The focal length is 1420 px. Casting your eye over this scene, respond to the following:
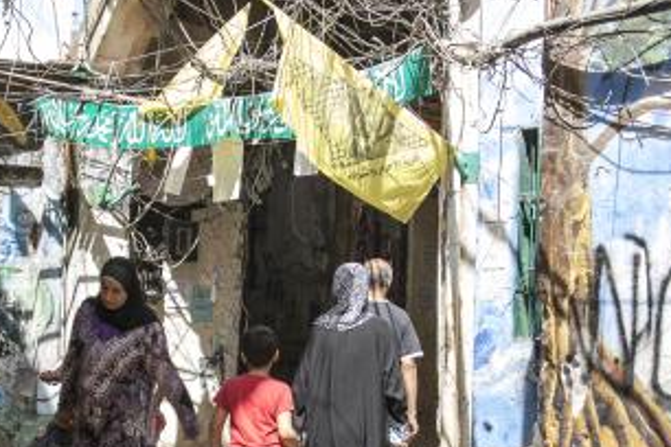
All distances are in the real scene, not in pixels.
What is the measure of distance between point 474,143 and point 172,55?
4.70 metres

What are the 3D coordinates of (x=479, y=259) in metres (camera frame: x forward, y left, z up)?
(8.90, -0.89, -0.23)

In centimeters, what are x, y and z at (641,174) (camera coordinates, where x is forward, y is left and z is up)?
(614, -129, 20)

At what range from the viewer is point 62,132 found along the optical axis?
1130cm

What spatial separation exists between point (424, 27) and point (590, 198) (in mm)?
2872

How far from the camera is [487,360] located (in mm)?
8771

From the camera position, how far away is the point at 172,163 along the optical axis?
12.1 metres

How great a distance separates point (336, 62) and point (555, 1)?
1.88 m

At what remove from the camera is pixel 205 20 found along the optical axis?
512 inches

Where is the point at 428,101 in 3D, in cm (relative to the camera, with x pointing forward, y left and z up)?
(1047, -67, 88)

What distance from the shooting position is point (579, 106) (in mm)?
6411

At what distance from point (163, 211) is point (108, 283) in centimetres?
542

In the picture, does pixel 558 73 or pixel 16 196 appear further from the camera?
pixel 16 196

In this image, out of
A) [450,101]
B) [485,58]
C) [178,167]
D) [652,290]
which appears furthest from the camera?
[178,167]

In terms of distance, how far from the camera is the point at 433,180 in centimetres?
859

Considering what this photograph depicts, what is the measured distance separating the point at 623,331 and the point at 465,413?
296 centimetres

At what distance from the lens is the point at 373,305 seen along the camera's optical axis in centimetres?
835

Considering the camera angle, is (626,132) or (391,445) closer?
(626,132)

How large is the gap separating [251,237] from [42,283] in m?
2.10

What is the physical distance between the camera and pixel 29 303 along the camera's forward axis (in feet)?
43.8

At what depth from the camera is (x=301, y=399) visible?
7.62 metres

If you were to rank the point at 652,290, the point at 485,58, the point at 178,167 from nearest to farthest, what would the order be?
the point at 652,290, the point at 485,58, the point at 178,167

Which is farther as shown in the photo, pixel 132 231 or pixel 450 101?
pixel 132 231
